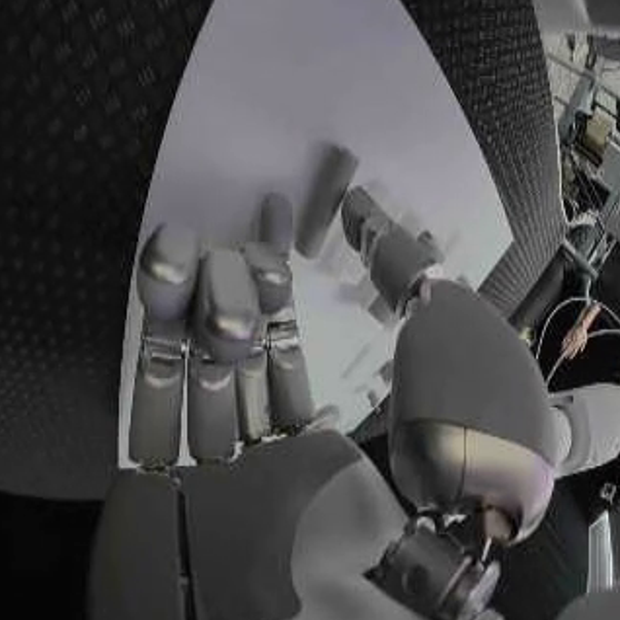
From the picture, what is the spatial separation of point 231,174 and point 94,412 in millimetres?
200

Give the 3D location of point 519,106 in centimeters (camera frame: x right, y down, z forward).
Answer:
(18.3, -13.8, 15.4)

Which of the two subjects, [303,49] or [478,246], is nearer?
[303,49]

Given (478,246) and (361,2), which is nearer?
(361,2)

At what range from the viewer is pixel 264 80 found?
0.091 metres

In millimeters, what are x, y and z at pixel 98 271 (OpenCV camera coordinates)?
(-113, -14, 112)

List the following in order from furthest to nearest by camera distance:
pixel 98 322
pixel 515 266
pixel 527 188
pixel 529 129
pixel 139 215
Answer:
pixel 515 266 > pixel 527 188 > pixel 529 129 > pixel 98 322 > pixel 139 215

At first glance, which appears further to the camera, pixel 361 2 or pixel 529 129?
pixel 529 129

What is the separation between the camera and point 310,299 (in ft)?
0.615

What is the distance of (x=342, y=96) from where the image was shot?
0.107m

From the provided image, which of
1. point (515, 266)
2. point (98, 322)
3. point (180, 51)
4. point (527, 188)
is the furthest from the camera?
point (515, 266)

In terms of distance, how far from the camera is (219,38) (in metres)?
0.074

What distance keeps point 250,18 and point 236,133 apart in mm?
40

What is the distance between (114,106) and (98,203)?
0.038 metres

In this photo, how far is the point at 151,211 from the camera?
0.344 feet

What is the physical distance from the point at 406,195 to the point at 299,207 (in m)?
0.078

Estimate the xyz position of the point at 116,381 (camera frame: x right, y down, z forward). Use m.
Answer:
(-0.144, 0.045, 0.163)

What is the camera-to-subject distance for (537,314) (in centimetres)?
115.5

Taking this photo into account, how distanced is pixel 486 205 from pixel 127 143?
0.286 m

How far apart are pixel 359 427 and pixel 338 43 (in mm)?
502

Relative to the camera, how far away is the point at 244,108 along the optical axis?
95 millimetres

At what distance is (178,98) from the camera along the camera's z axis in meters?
0.082

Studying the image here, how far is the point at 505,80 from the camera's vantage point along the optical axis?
5.25 inches
